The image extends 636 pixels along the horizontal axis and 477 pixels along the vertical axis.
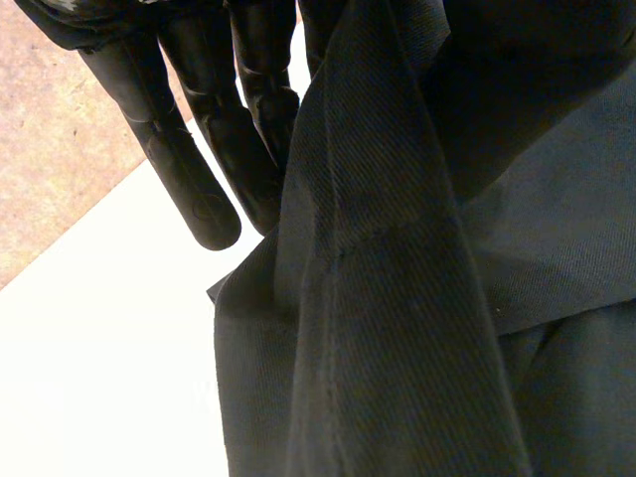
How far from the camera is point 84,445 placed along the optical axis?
392 millimetres

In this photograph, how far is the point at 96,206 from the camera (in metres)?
0.646

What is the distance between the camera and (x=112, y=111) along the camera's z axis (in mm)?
618

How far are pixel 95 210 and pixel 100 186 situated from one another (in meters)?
0.042

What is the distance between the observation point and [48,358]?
47.8 centimetres

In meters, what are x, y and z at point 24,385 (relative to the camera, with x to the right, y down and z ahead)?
(-0.352, 0.171, 0.462)

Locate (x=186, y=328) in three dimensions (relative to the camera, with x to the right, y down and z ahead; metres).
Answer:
(-0.150, 0.098, 0.441)

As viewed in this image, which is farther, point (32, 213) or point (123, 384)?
point (32, 213)

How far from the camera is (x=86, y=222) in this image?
2.065 ft

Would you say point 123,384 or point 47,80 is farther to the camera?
point 47,80

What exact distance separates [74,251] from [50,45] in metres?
0.297

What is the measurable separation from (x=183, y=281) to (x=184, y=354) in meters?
0.097

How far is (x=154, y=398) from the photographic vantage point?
0.401m

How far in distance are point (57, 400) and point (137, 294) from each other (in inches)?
5.58

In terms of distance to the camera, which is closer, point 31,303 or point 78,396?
point 78,396

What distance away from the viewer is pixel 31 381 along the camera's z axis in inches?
18.23

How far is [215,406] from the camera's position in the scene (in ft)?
1.248

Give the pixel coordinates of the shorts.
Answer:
[397,299]
